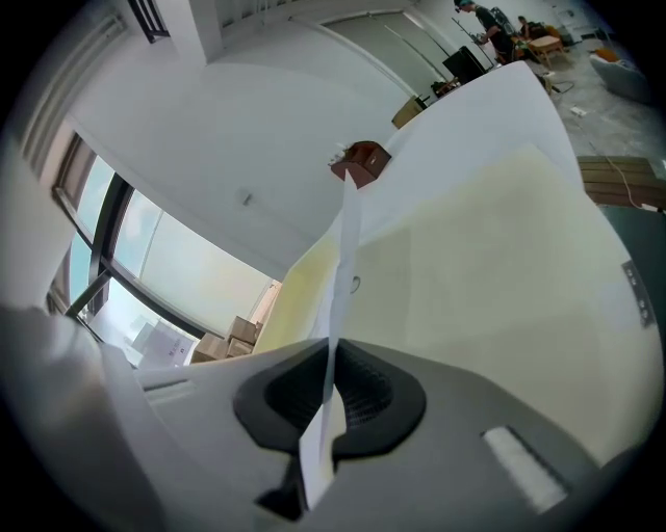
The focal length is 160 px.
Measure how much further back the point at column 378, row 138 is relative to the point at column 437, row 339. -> 1004 millimetres
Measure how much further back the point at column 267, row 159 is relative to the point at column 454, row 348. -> 814 millimetres
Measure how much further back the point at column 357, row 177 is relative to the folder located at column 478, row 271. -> 360 millimetres
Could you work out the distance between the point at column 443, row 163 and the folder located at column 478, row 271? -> 195 millimetres
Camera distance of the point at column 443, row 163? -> 191 millimetres
